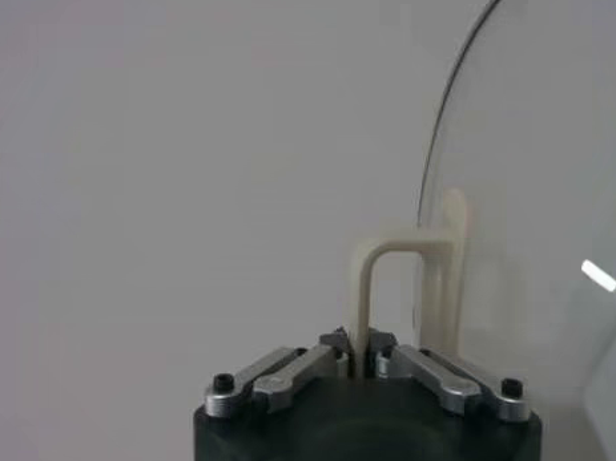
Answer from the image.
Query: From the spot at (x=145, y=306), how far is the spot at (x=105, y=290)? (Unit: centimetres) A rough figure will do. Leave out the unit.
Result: 6
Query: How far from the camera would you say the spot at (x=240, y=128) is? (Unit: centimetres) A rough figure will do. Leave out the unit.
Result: 55
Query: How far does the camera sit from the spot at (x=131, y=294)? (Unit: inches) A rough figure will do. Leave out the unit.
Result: 26
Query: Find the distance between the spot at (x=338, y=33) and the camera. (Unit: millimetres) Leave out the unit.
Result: 501
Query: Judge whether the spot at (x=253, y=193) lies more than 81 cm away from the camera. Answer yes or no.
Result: no
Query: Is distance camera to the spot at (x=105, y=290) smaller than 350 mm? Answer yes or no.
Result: no
